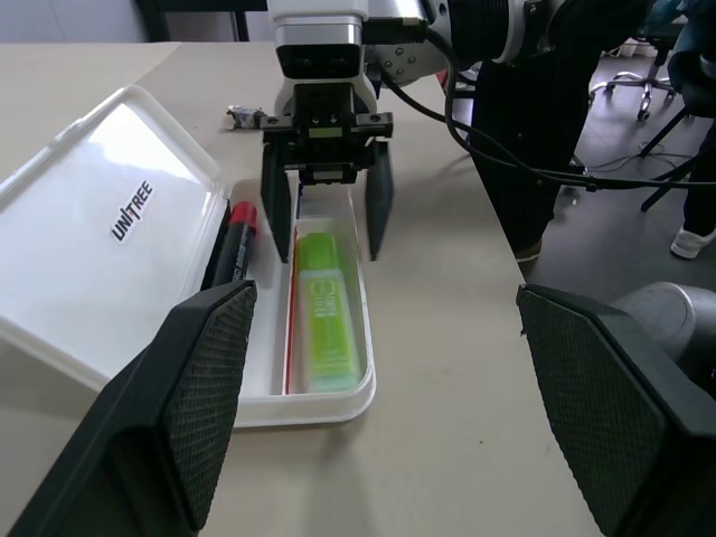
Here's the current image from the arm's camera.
Where along the depth axis is pixel column 672, row 387, counting from the camera? [m]
0.061 m or so.

Where along the depth axis is pixel column 345, row 195, counting from the camera? [m]
0.325 m or so.

Where along the depth axis is pixel column 351, row 483, counting from the camera? [m]
0.166 m or so.

